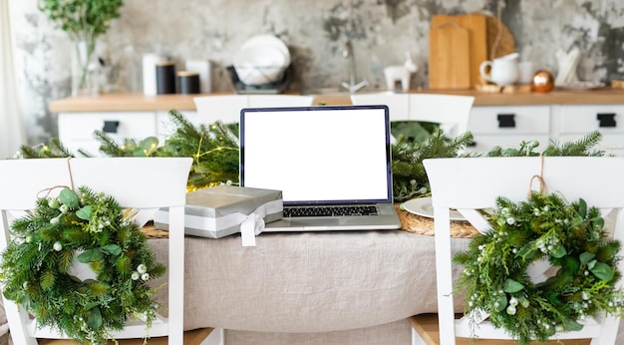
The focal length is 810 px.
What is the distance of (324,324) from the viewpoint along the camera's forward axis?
163cm

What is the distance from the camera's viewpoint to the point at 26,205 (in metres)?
1.49

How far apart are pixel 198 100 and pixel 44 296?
1.59m

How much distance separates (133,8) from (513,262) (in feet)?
10.3

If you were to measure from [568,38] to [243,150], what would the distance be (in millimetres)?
2637

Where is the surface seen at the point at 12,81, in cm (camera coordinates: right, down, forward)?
(-144, -44, 389)

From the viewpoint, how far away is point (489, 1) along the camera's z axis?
4.05 meters

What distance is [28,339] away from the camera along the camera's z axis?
1.55 meters

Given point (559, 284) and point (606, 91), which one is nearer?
point (559, 284)

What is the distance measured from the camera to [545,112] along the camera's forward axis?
3561 mm

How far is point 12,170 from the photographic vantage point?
4.83ft

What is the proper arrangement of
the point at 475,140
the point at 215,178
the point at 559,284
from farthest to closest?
the point at 475,140
the point at 215,178
the point at 559,284

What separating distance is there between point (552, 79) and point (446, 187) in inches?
101

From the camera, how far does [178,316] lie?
1.53 metres

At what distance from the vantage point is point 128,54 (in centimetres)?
416

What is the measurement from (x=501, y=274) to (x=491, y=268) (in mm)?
21

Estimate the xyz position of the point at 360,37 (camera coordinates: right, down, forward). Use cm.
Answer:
(24, -68, 410)

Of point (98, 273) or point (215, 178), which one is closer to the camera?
point (98, 273)

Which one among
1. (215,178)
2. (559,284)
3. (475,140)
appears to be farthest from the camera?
(475,140)

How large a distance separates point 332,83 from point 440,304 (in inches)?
107

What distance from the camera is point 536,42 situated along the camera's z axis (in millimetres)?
4066

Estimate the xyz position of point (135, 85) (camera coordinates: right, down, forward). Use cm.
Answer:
(-91, -45, 418)

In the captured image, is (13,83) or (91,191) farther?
(13,83)
